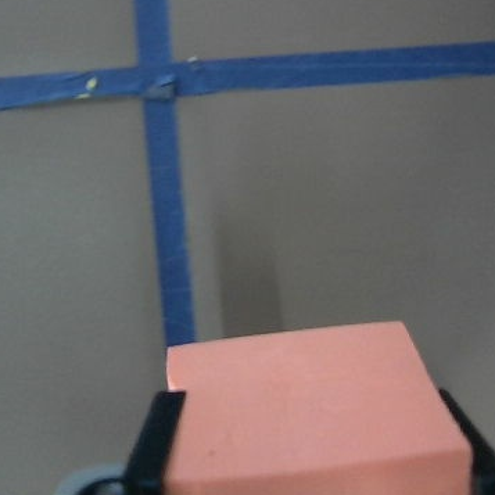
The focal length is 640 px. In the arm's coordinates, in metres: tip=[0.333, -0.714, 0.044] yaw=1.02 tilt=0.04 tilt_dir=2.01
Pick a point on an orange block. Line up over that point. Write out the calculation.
Orange block: pixel (315, 424)
Spot straight below the gripper: (300, 424)
Gap right in the image ≈ 0.001 m
Gap up in the image ≈ 0.011 m
Image right, in the arm's axes = (cos(yaw), sin(yaw)) = (cos(1.02), sin(1.02)) = (0.523, 0.852)
Image up, in the arm's axes = (-sin(yaw), cos(yaw)) = (-0.852, 0.523)
Move = gap right * image right + gap up * image up = 0.001 * (0.523, 0.852) + 0.011 * (-0.852, 0.523) = (-0.009, 0.007) m
New position = tip + move = (0.333, -0.714) + (-0.009, 0.007) = (0.324, -0.707) m
Length of the move = sqrt((-0.009)^2 + 0.007^2) = 0.011 m
Lined up already (within 0.02 m)? 0.011 < 0.02, so yes
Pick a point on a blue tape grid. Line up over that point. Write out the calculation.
Blue tape grid: pixel (158, 79)
Spot straight below the gripper: (300, 424)
Gap right in the image ≈ -0.038 m
Gap up in the image ≈ 0.091 m
Image right, in the arm's axes = (cos(yaw), sin(yaw)) = (cos(1.02), sin(1.02)) = (0.523, 0.852)
Image up, in the arm's axes = (-sin(yaw), cos(yaw)) = (-0.852, 0.523)
Move = gap right * image right + gap up * image up = -0.038 * (0.523, 0.852) + 0.091 * (-0.852, 0.523) = (-0.097, 0.015) m
New position = tip + move = (0.333, -0.714) + (-0.097, 0.015) = (0.236, -0.699) m
Length of the move = sqrt((-0.097)^2 + 0.015^2) = 0.098 m
Lined up already (within 0.02 m)? 0.098 >= 0.02, so no
